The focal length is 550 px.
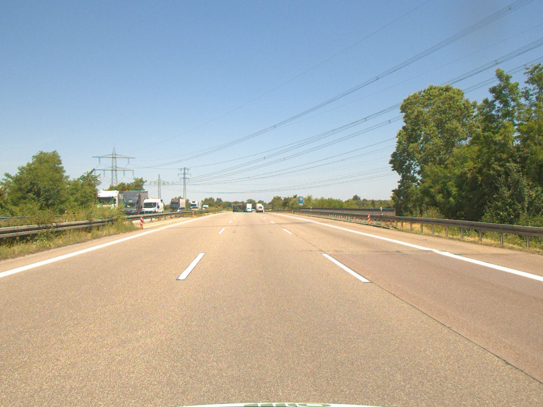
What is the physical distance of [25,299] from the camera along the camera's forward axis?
874 centimetres

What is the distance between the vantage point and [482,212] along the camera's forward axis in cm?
3451

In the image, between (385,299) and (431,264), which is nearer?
(385,299)

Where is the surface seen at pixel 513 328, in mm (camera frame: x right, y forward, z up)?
(3066, 7031, -1510)

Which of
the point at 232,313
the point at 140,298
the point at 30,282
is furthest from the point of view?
the point at 30,282

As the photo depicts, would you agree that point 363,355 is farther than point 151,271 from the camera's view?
No

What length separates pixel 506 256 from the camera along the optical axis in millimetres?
16387

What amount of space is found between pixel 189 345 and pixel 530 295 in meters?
6.49

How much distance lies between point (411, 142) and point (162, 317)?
175ft

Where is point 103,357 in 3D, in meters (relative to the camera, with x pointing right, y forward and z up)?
(-1.70, 5.50, -1.49)

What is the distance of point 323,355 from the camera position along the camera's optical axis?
557 cm

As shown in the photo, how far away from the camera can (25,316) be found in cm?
743

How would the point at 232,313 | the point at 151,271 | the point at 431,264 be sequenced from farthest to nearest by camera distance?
1. the point at 431,264
2. the point at 151,271
3. the point at 232,313

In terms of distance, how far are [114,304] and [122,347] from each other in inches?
103

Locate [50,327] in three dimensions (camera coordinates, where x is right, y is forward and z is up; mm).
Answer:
(-2773, 6806, -1478)

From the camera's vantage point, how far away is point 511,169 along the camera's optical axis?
29444mm

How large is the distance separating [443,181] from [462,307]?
3384 cm

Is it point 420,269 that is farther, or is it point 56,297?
point 420,269

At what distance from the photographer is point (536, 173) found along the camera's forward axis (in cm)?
3071

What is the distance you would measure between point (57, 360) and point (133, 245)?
15.5 m

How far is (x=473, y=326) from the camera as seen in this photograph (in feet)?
23.2

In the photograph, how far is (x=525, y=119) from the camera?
33.1 m

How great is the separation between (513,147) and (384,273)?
23280 mm
